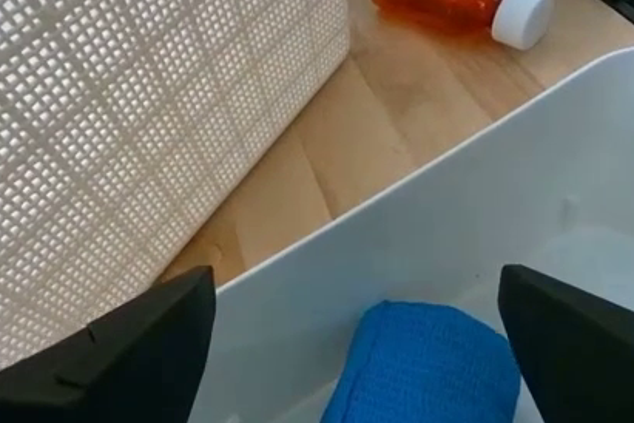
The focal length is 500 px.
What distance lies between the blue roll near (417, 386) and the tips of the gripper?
4.5 centimeters.
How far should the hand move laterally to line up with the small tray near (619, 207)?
10.5 centimeters to the right.
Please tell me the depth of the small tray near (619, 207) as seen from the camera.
18.7 centimeters.
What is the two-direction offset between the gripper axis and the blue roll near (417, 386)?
1.8 centimeters to the right and 3.9 centimeters down.
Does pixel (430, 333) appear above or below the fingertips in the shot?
Below.
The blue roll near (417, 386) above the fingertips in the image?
No.
